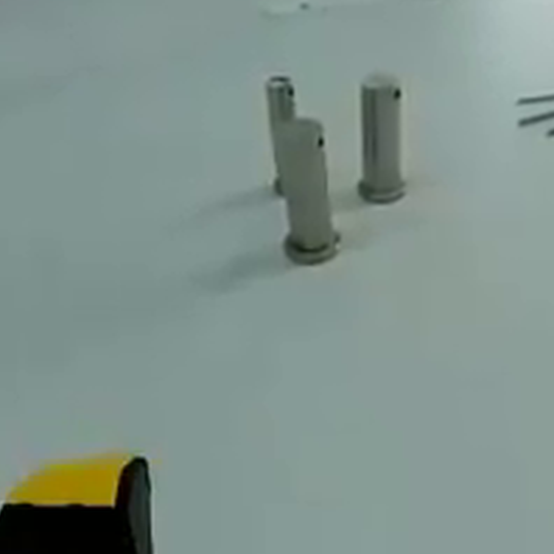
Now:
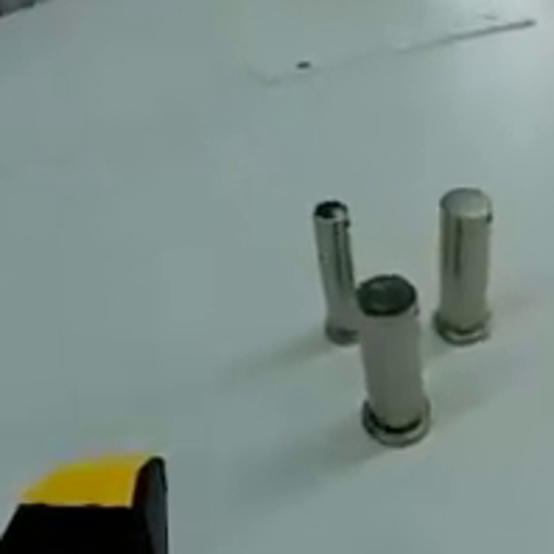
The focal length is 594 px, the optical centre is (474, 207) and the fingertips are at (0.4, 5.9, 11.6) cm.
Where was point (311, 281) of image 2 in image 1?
[270, 156]
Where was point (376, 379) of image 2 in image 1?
[291, 206]
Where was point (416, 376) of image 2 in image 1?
[325, 205]
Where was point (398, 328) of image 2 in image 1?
[306, 154]
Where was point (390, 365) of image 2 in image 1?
[300, 187]
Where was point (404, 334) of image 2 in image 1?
[310, 160]
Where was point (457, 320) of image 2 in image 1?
[374, 183]
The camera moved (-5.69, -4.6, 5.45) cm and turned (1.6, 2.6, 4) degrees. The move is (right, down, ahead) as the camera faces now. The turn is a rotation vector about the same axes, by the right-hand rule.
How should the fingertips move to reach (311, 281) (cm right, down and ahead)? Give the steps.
Match in image 1: (270, 156)
Lens distortion: small
Without the rotation = (270, 156) rotated by (-1.6, -2.6, -4) degrees = (237, 187)
Parallax in y = 187 - 281 = -94 px
Pixels from centre = 187 - 207 = -20 px
Depth = (focal length * move down - pixels from centre * move ahead) / parallax = (594 * (-4.6) - (-20) * 5.45) / (-94) = (-2732.4 - (-109)) / (-94) = -2623.4 / (-94) = 27.9 cm
Right of the camera ≈ -7.9 cm
Down from the camera ≈ 3.6 cm
From the fingertips = (right, down, depth) - fingertips = (-7.9, 3.6, 27.9) - (0.4, 5.9, 11.6) = (-8.3, -2.3, 16.3) cm
Is that point where the fingertips would close? no
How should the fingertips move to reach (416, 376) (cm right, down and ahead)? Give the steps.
Match in image 1: (325, 205)
Lens distortion: small
Without the rotation = (325, 205) rotated by (-1.6, -2.6, -4) degrees = (297, 233)
Parallax in y = 233 - 376 = -143 px
Pixels from centre = 233 - 207 = 26 px
Depth = (focal length * move down - pixels from centre * move ahead) / parallax = (594 * (-4.6) - 26 * 5.45) / (-143) = (-2732.4 - 141.7) / (-143) = -2874.1 / (-143) = 20.1 cm
Right of the camera ≈ -2.0 cm
Down from the camera ≈ 5.9 cm
From the fingertips = (right, down, depth) - fingertips = (-2.0, 5.9, 20.1) - (0.4, 5.9, 11.6) = (-2.4, 0.0, 8.5) cm
Is that point where the fingertips would close? no
